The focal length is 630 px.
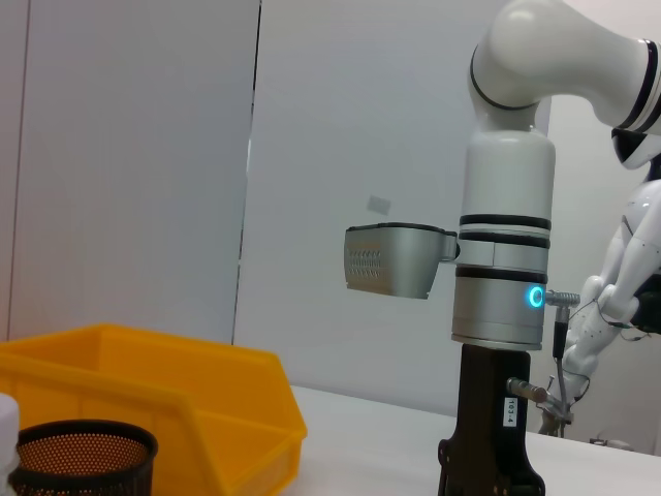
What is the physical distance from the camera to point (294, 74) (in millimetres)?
880

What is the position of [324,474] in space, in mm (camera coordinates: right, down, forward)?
(1, 210, 593)

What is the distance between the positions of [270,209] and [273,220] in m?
0.017

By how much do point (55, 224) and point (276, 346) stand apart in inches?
15.82

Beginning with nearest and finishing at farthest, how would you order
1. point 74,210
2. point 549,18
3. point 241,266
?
point 549,18 → point 74,210 → point 241,266

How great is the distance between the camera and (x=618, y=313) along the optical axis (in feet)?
5.911

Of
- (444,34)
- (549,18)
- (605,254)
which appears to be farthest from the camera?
(605,254)

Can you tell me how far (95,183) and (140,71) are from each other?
5.29 inches

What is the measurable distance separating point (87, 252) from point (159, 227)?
0.388 feet

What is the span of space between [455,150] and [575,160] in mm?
1788

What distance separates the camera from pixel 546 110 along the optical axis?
781 millimetres

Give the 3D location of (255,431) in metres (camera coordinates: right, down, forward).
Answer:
(-0.057, 0.152, 0.532)

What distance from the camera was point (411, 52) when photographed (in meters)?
0.832

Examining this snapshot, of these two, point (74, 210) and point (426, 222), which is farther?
point (426, 222)

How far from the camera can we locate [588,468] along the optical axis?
0.669m

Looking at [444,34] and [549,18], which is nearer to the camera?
[549,18]

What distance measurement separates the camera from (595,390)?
7.468 ft

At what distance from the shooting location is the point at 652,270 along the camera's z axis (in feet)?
5.852

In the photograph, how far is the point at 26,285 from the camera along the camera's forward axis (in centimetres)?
55.1

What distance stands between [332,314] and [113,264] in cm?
32.5

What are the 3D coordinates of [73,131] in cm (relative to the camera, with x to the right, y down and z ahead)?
(-23.0, -11.0, 58.5)

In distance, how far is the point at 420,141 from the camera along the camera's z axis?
83.1 centimetres
